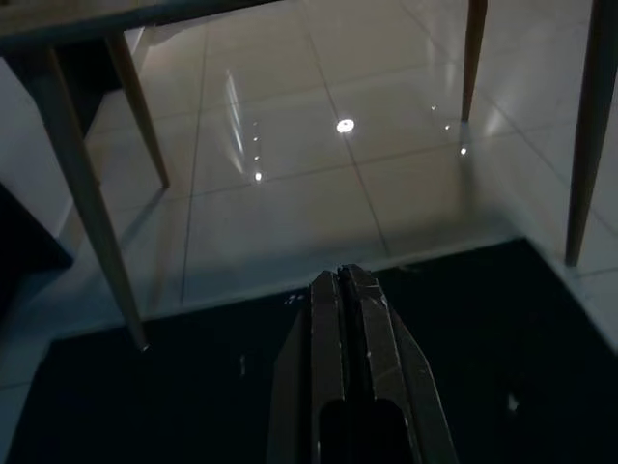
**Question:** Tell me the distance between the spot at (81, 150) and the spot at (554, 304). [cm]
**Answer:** approximately 97.8 centimetres

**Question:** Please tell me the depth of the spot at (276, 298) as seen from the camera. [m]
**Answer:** approximately 0.949 metres

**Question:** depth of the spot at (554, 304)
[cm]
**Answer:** approximately 84.1 centimetres

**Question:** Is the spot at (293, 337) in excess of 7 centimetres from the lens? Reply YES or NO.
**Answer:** YES

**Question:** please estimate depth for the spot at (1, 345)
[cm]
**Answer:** approximately 100.5 centimetres

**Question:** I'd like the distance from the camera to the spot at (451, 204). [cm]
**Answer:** approximately 107.1 centimetres

